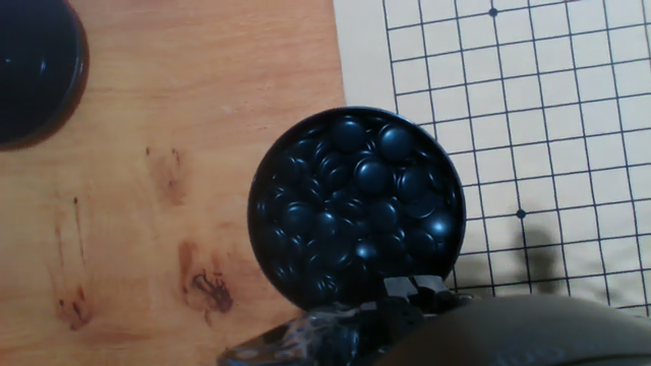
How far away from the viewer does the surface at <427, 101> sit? ~12.3 inches
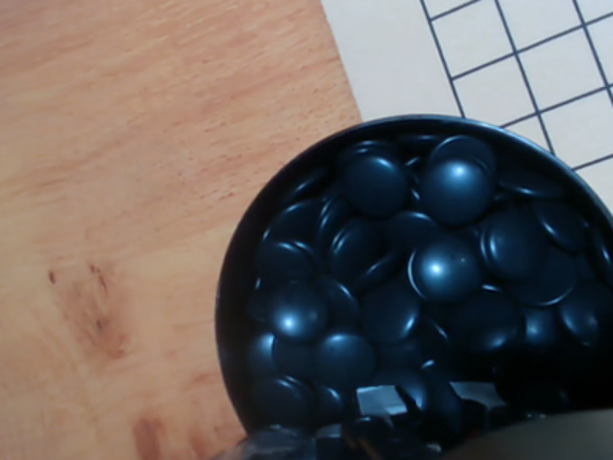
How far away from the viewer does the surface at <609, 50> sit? ~9.5 inches
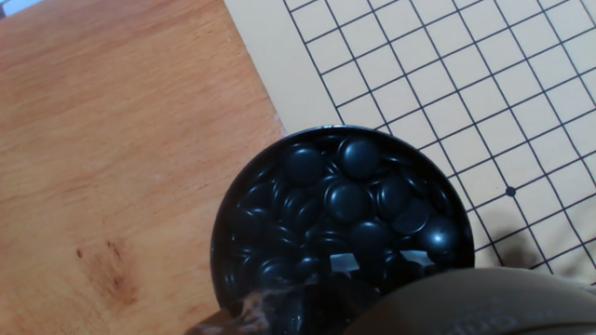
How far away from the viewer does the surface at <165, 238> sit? ~10.2 inches
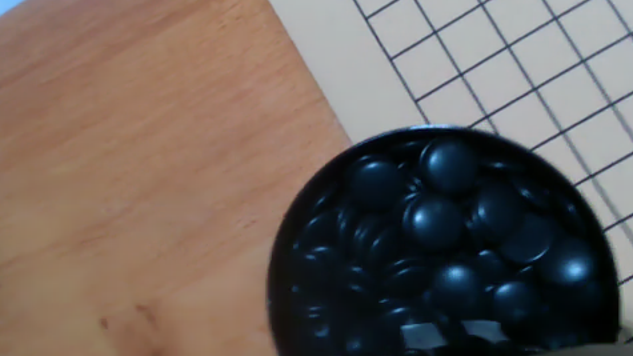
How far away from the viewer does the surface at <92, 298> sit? ~11.6 inches
